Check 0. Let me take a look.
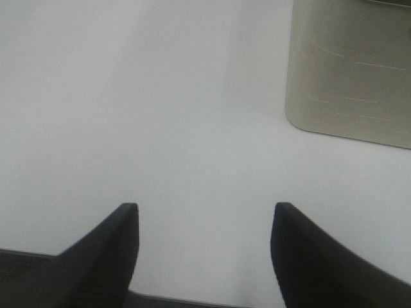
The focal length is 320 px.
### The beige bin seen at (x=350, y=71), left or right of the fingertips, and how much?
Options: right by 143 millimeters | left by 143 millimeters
right by 143 millimeters

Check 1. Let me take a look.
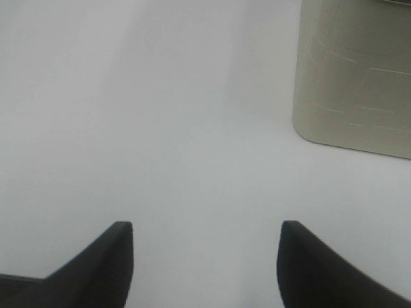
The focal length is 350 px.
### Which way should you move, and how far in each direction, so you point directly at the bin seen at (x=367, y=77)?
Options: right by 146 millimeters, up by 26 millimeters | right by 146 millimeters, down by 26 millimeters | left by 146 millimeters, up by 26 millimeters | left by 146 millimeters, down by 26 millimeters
right by 146 millimeters, up by 26 millimeters

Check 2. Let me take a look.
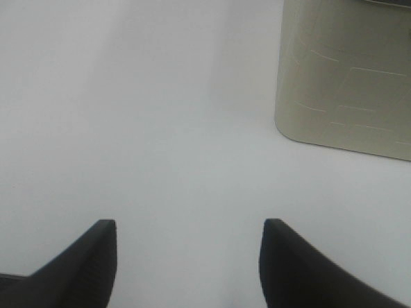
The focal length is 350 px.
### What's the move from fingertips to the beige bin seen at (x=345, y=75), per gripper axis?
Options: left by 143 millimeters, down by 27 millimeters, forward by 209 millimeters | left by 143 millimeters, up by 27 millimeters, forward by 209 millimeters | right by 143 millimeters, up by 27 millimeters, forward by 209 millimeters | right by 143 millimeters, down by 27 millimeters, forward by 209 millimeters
right by 143 millimeters, up by 27 millimeters, forward by 209 millimeters

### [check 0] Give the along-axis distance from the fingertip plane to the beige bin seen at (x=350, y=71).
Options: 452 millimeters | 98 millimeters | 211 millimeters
211 millimeters

